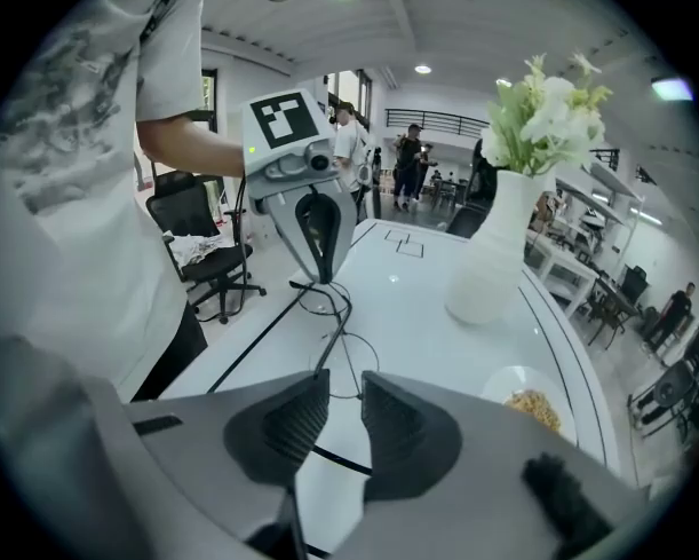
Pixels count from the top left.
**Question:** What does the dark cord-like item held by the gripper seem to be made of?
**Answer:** Flexible rubber or plastic

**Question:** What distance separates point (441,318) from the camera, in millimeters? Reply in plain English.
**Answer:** Approximately 237 mm.

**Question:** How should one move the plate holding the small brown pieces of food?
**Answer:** Keep it level to avoid spilling

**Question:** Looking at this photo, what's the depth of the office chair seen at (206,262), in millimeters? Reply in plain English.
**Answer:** Somewhere near 988 mm.

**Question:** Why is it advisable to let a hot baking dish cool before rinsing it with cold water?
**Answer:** A sudden change in temperature may cause the dish to crack or warp.

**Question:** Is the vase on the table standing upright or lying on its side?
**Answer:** Standing upright

